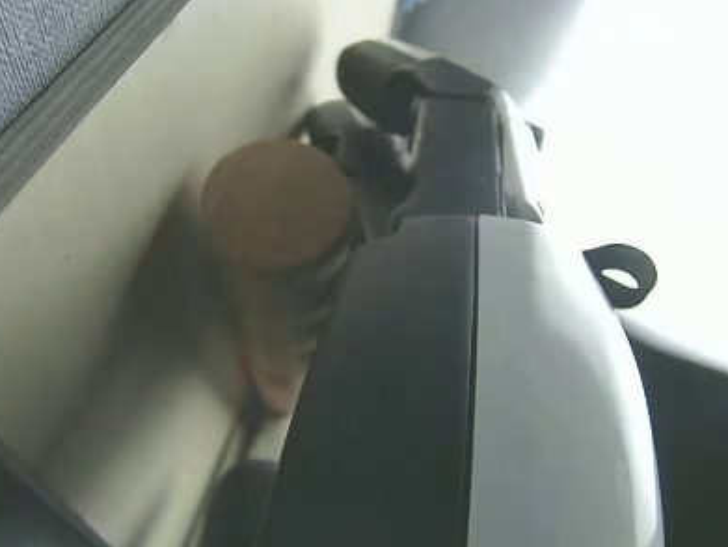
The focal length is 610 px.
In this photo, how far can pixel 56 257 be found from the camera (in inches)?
3.39

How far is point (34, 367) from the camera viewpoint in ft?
0.293

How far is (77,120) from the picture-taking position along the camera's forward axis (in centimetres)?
8.1

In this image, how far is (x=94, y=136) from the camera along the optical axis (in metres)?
0.084

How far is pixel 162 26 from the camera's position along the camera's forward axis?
0.093 m

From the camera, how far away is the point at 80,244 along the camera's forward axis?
0.091m
